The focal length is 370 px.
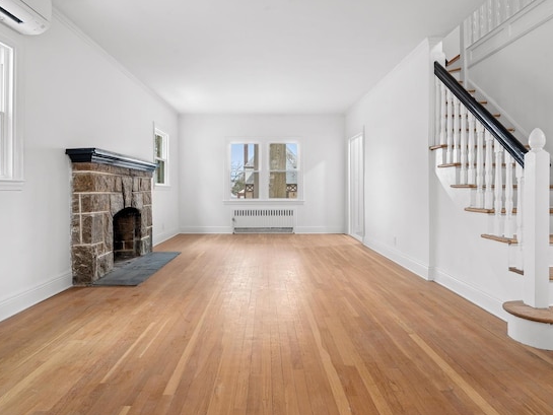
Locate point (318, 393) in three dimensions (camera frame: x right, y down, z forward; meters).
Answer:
(0.20, 0.90, 1.80)

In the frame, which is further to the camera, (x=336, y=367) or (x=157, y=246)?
(x=157, y=246)

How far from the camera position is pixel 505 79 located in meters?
4.37

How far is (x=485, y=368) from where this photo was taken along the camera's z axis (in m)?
2.07

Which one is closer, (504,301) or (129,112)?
(504,301)

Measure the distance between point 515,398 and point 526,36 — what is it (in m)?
3.93

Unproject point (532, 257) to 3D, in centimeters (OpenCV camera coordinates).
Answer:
(167, 32, 245)

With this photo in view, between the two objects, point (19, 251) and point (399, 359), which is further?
point (19, 251)

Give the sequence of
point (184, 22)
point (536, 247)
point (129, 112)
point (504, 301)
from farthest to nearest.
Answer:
point (129, 112) → point (184, 22) → point (504, 301) → point (536, 247)

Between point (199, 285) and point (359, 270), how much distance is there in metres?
2.01

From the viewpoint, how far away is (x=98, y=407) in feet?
5.40

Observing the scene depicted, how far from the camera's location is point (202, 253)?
5.86 m

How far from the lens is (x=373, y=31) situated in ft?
13.2

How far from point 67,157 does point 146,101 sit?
278 cm

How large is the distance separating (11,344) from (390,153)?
4.92 m

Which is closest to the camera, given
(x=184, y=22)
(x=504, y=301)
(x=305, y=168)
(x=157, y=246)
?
(x=504, y=301)

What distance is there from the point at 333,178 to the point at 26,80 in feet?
21.4

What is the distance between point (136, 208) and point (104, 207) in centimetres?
114

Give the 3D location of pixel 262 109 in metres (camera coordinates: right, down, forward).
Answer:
(-0.31, -2.11, 7.84)

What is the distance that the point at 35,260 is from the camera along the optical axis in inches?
125

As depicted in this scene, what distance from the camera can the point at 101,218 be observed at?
396cm

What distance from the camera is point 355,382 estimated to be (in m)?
1.91

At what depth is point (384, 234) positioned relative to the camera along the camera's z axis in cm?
581
